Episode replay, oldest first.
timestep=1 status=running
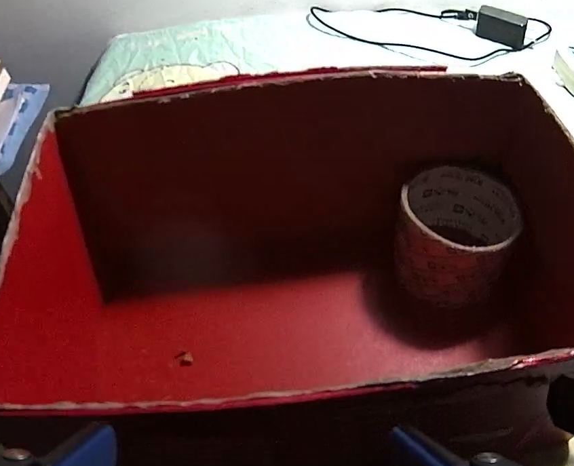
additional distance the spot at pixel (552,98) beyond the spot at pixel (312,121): 8.3 inches
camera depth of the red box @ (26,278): 8.6 inches
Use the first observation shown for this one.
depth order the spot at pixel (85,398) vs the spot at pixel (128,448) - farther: the spot at pixel (85,398)
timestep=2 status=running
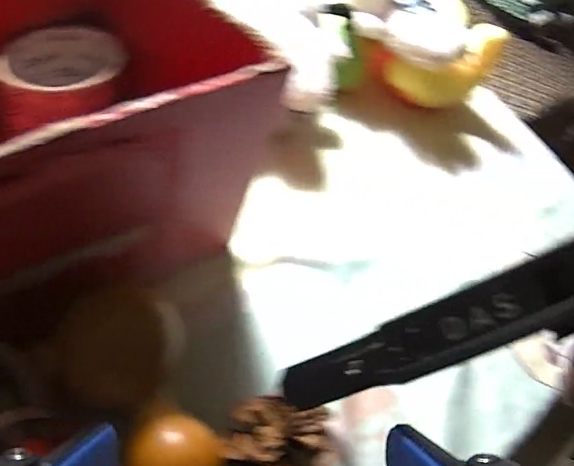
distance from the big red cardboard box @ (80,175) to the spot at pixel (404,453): 5.6 inches
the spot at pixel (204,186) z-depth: 9.3 inches
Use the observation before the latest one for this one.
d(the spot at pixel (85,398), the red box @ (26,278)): 3.6 inches
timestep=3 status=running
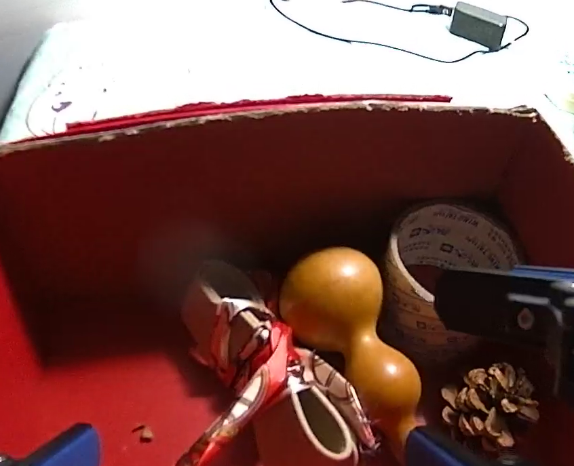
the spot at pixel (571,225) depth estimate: 9.2 inches
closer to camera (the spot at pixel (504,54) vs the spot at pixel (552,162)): the spot at pixel (552,162)
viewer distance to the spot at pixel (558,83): 19.2 inches
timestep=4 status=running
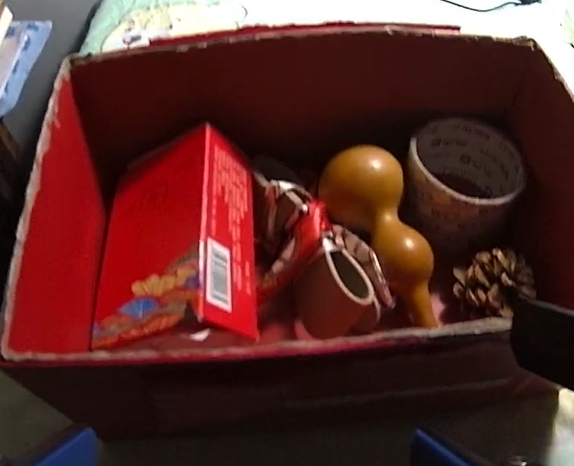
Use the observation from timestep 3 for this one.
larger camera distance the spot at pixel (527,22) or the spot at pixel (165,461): the spot at pixel (527,22)
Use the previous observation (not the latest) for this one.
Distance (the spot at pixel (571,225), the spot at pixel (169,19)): 19.7 inches
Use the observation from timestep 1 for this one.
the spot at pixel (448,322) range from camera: 12.6 inches
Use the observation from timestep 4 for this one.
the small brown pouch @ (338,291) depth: 10.9 inches
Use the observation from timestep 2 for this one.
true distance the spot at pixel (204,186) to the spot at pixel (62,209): 3.0 inches
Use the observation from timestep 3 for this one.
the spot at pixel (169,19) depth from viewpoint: 22.1 inches
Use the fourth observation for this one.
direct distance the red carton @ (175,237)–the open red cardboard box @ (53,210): 2.7 inches
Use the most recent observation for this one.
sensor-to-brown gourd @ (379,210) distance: 12.5 inches
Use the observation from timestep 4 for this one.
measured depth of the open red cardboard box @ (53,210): 9.4 inches
